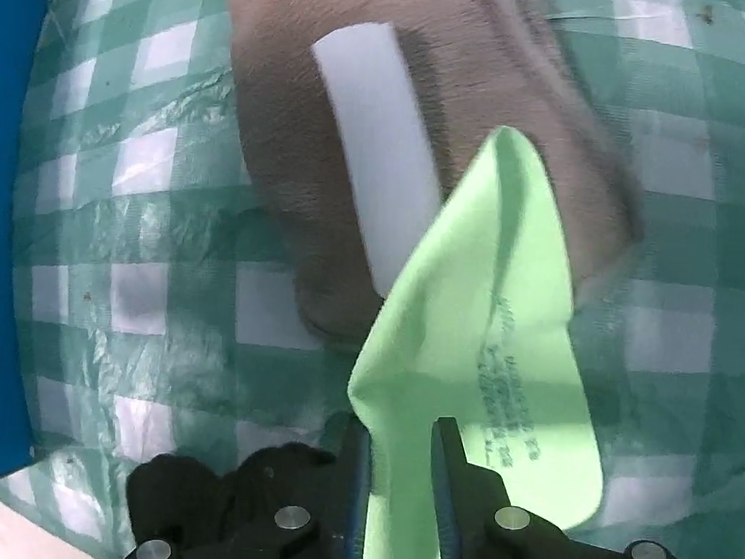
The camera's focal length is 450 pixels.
The white label at pixel (375, 140) is roughly 0.019 m across.
The real-world distance between the light green cloth at pixel (476, 313) and the white label at pixel (375, 140) is approximately 0.051 m.
Checking the light green cloth at pixel (476, 313) against the white label at pixel (375, 140), the farther from the camera turns out to be the light green cloth.
